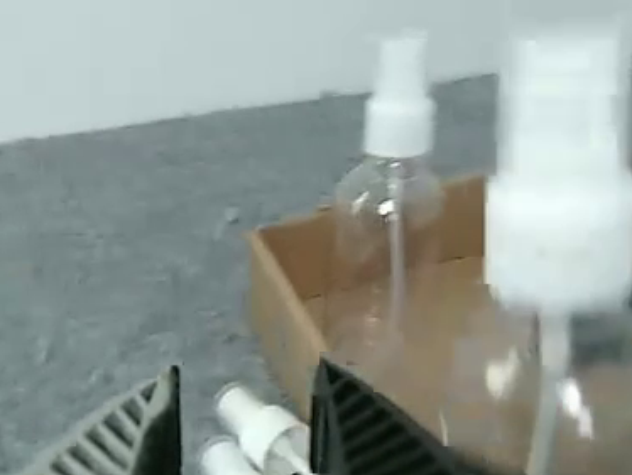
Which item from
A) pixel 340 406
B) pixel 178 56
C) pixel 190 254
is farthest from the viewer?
pixel 178 56

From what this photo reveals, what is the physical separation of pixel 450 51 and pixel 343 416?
56.4cm

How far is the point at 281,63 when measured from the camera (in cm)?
61.4

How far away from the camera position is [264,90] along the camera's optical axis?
62.1 centimetres

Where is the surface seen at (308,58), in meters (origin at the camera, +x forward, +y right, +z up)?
(0.619, -0.006, 0.144)

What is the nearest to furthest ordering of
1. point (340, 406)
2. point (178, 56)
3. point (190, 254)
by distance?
point (340, 406) → point (190, 254) → point (178, 56)

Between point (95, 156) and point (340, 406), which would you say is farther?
point (95, 156)

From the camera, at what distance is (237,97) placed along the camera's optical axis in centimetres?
61.8

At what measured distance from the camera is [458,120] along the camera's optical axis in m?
0.59

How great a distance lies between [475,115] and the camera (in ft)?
1.97

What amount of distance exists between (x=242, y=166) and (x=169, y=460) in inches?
16.02

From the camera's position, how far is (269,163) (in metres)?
0.52

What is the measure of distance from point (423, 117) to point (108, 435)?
20.8 cm

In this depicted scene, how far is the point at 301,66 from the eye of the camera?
24.44 inches

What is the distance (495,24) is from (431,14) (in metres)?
0.06

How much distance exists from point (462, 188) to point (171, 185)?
0.629ft

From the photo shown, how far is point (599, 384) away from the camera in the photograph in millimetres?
141

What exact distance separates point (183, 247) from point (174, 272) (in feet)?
0.08

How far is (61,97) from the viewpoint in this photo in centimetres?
57.9

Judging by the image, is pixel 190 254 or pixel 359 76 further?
pixel 359 76

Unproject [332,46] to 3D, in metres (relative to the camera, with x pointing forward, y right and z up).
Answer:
(0.619, 0.012, 0.153)

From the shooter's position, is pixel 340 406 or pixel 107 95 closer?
pixel 340 406

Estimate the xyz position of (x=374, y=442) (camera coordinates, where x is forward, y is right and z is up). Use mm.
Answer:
(109, 8, -29)
